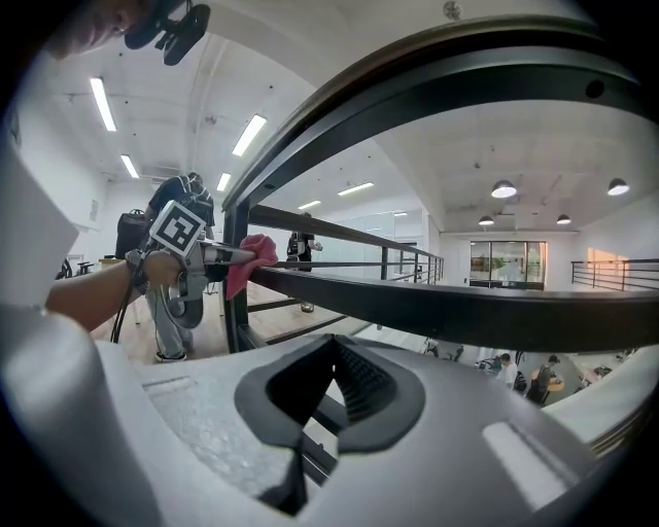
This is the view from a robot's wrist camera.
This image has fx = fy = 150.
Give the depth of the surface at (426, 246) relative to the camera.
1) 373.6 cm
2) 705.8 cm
1
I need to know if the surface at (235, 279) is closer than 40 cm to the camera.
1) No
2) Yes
2
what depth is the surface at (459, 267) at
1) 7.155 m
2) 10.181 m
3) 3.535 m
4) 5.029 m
4
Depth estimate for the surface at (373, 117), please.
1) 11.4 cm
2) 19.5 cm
1
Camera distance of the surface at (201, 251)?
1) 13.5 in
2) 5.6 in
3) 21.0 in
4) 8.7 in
4
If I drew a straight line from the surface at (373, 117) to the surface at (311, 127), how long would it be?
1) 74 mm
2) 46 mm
1
